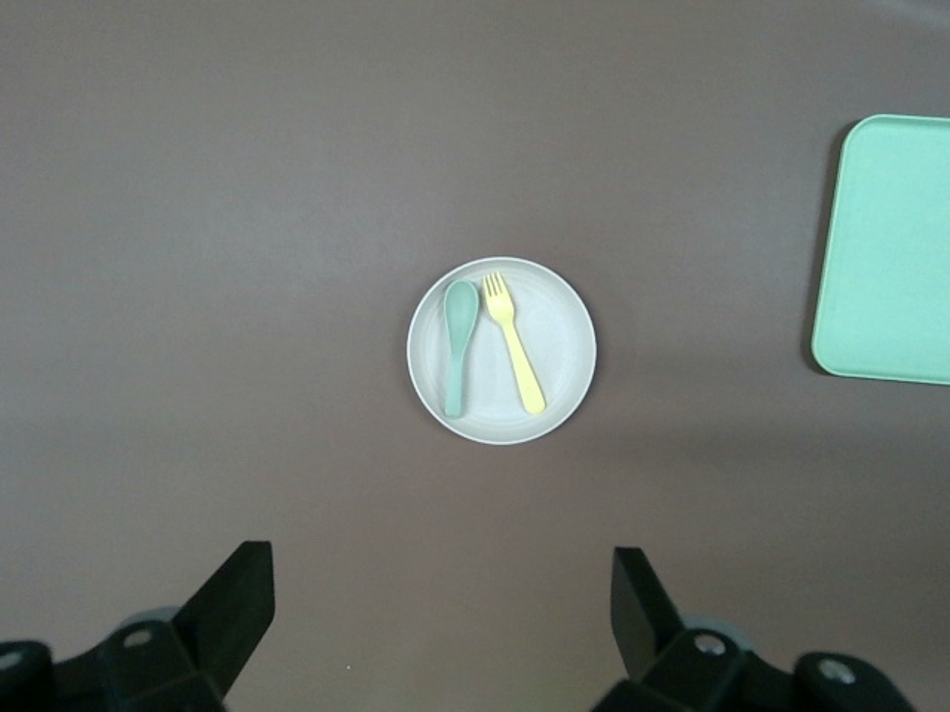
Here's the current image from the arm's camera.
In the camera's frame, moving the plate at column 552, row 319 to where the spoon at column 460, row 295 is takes 9.9 centimetres left, 2.4 centimetres up and 1.0 centimetres back.
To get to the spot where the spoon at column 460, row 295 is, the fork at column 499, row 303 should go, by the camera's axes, 4.1 centimetres left, 0.8 centimetres up and 0.0 centimetres back.
